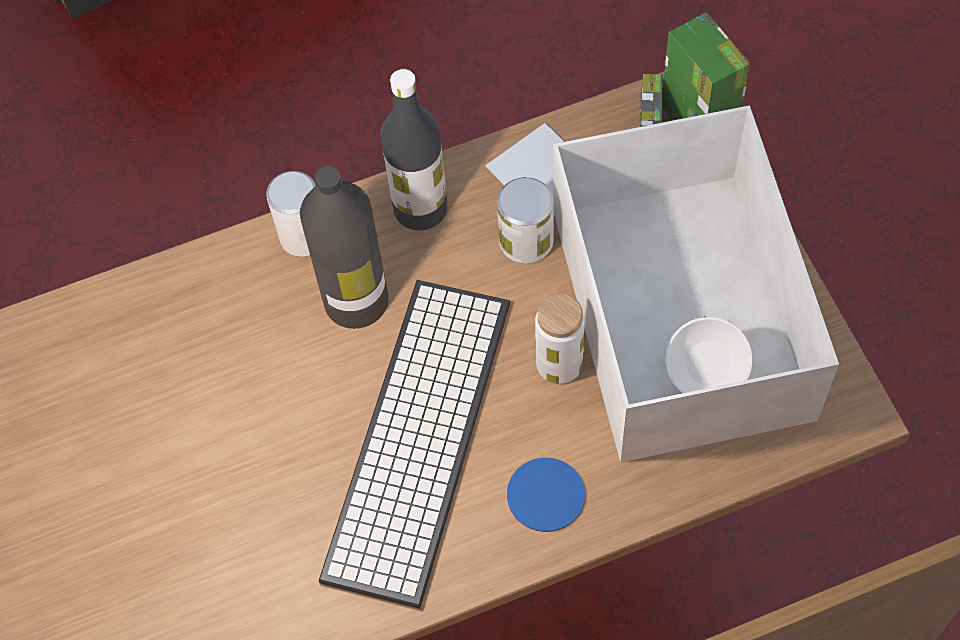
Operator: Of pixel (797, 204) and the coaster located at (545, 494), which sits deeper in the scene?
Robot: Pixel (797, 204).
Operator: Which is nearest the camera out of the keyboard located at (415, 445) and pixel (846, 175)?
Robot: The keyboard located at (415, 445).
Operator: Looking at this photo, what's the depth of the can located at (525, 220), in meters?
Robot: 2.08 m.
Operator: I need to know which of pixel (880, 543) and pixel (674, 230) is farther from the camera.
Robot: Pixel (880, 543).
Operator: How far does the can located at (525, 220) sit from the coaster located at (545, 494), in meters?
Robot: 0.35 m.
